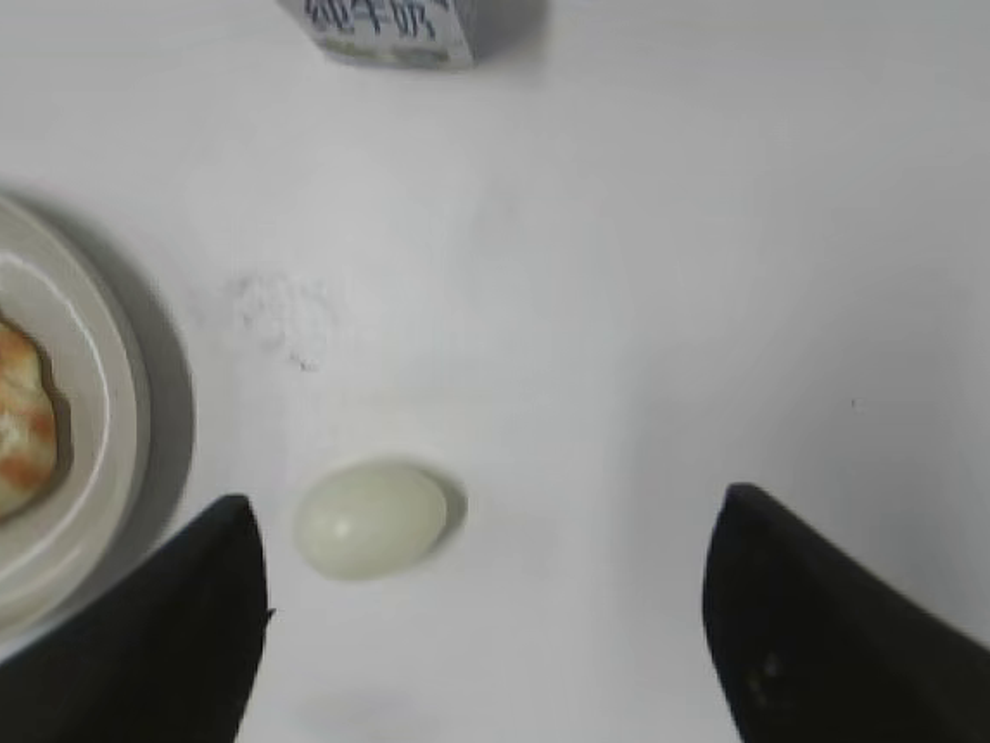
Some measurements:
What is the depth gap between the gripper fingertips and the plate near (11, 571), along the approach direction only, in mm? 206 mm
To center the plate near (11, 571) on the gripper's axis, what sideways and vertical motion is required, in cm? left 20.1 cm; down 15.2 cm
